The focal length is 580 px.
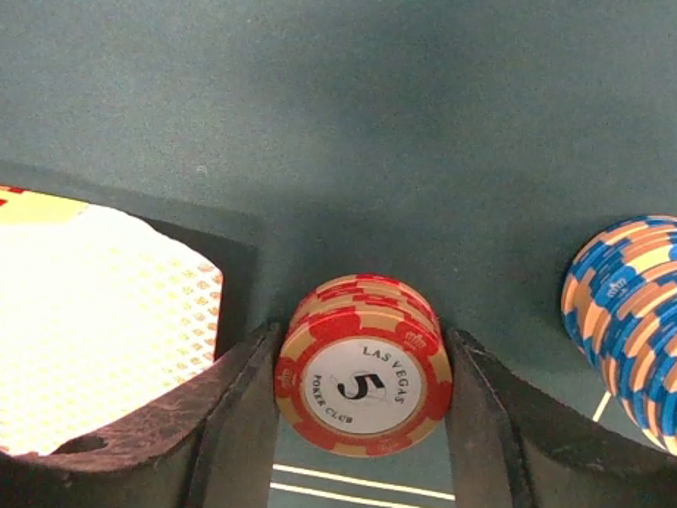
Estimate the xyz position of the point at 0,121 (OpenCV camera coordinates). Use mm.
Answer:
(-73, -29, 131)

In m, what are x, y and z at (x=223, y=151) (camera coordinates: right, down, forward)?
(-0.025, -0.023, 0.131)

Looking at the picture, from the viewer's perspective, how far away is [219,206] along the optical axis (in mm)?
136

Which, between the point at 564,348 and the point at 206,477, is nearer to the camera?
the point at 206,477

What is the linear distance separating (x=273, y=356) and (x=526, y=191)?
6.9cm

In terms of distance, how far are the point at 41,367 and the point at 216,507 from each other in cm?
7.0

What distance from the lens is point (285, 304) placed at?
146mm

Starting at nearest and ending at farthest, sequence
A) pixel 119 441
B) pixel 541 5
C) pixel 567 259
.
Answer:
pixel 119 441
pixel 541 5
pixel 567 259

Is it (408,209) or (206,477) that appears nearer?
(206,477)

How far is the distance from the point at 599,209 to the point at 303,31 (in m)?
0.077

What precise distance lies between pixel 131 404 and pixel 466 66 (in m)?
0.107

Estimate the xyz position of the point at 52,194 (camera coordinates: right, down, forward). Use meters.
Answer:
(-0.066, -0.014, 0.137)

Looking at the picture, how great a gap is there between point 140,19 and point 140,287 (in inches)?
2.16

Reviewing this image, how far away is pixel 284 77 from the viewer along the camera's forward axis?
0.405 feet

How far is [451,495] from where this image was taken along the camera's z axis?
171 millimetres

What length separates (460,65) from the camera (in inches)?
4.73

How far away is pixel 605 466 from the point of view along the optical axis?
61 mm

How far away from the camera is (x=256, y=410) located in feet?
0.367

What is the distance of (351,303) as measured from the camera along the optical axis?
12.4cm

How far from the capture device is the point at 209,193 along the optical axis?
135 mm

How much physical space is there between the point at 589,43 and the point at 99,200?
113mm

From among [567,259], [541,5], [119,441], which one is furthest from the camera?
[567,259]
